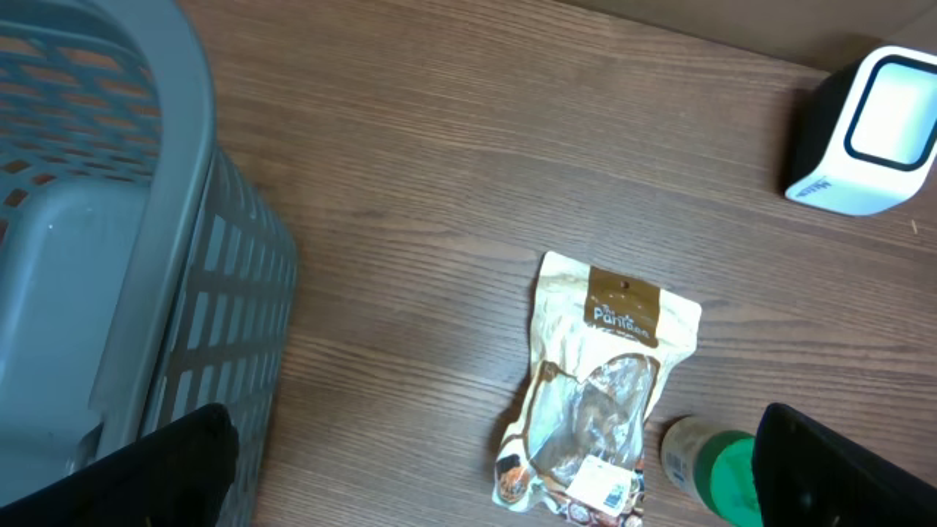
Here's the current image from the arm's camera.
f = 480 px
Moving the grey basket at pixel (148, 249) toward the green-lidded jar at pixel (707, 451): is that a move to the left or to the right in this view? Answer in JSON. Answer: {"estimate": "right"}
In comparison with the grey basket at pixel (148, 249), is the brown pouch at pixel (612, 327) positioned left or right in the photo? Answer in JSON. Answer: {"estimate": "right"}
Is the green-lidded jar at pixel (707, 451) a place that the grey basket at pixel (148, 249) reaches by moving closer to the camera or farther from the camera? Answer in JSON. Answer: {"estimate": "farther"}
Seen from the camera, does the grey basket at pixel (148, 249) appear farther or closer than the brown pouch at pixel (612, 327)? Answer in JSON. Answer: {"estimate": "closer"}
For moving the brown pouch at pixel (612, 327) to the green-lidded jar at pixel (707, 451), state the direction in the image: up or down. Answer in JSON. Answer: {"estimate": "down"}
In this photo, which way must the green-lidded jar at pixel (707, 451) travel vertically to reach the grey basket at pixel (148, 249): up or down? Answer in JSON. Answer: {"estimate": "up"}
